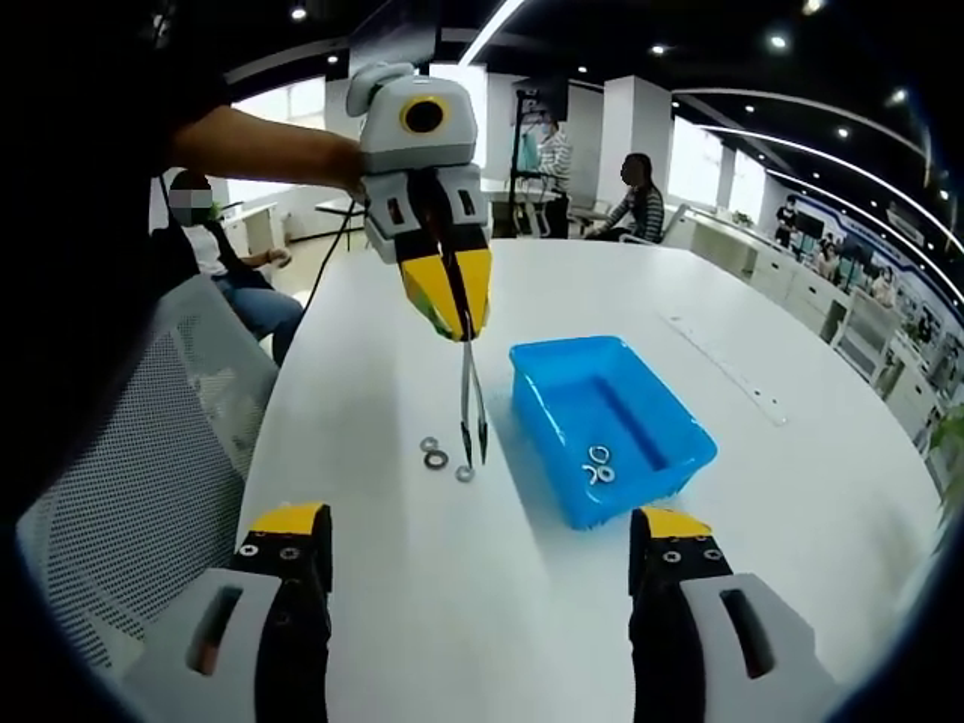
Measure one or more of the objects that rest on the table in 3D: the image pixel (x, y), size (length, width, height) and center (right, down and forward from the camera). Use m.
1. blue plastic tray: [571, 395], [0.174, 0.130, 0.051], [0.103, 0.050, 0.251] m

